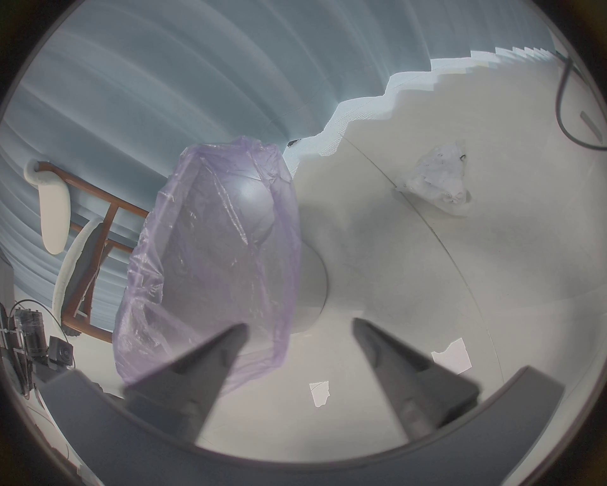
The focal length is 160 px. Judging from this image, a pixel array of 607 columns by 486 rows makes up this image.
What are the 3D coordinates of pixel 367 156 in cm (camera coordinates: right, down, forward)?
(13.5, -18.1, 30.9)

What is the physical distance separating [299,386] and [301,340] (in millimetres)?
83

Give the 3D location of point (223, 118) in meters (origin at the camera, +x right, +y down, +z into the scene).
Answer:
(-0.184, -0.288, 0.303)

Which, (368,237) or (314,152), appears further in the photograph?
(314,152)

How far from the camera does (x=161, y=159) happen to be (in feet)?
1.08

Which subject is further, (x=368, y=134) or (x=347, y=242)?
(x=368, y=134)

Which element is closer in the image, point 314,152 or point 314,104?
point 314,104

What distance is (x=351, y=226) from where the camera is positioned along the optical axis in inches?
10.98

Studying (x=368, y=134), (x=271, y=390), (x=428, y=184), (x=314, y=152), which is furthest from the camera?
(x=314, y=152)

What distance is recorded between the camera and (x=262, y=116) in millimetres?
381

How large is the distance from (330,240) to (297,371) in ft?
0.78

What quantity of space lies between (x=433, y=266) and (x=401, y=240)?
5.9 cm

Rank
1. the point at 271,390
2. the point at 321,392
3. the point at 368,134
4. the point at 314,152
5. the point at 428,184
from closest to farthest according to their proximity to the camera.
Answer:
the point at 428,184
the point at 321,392
the point at 271,390
the point at 368,134
the point at 314,152

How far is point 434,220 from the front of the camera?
197mm

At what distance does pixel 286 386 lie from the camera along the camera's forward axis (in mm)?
234

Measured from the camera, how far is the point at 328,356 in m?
0.22

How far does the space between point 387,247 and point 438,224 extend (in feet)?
0.27

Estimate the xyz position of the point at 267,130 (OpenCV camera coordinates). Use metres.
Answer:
(-0.100, -0.316, 0.404)

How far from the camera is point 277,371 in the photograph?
0.843 ft

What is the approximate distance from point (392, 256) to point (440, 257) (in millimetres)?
68

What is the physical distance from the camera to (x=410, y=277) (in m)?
0.20

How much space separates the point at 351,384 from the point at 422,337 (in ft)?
0.39

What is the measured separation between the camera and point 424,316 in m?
0.17
